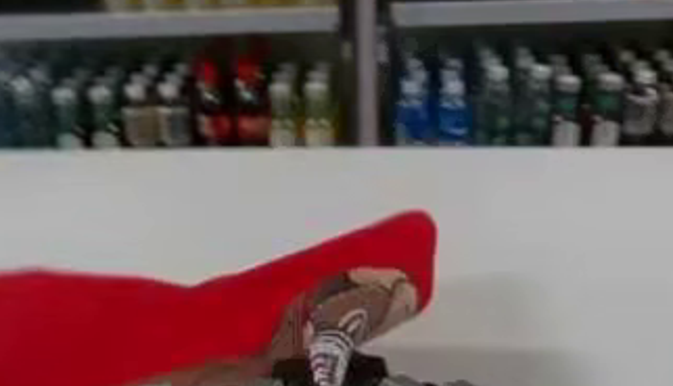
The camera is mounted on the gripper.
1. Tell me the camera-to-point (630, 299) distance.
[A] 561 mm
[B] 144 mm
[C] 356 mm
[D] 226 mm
[C]
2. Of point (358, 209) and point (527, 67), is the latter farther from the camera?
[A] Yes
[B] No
[A]
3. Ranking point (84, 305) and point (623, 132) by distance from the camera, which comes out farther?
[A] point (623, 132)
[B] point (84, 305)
[A]
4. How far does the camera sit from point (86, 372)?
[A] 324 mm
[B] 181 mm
[A]
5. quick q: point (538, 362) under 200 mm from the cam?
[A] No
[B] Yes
[A]
